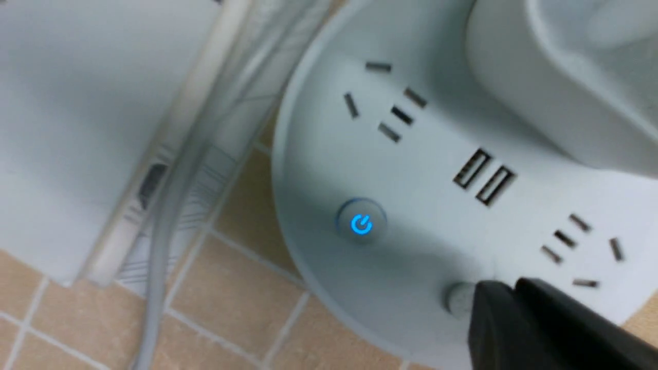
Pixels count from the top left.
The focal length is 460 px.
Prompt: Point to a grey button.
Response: (456, 298)

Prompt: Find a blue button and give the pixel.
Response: (361, 224)

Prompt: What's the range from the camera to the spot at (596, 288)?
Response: 6.1 inches

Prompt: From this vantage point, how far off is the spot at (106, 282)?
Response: 6.6 inches

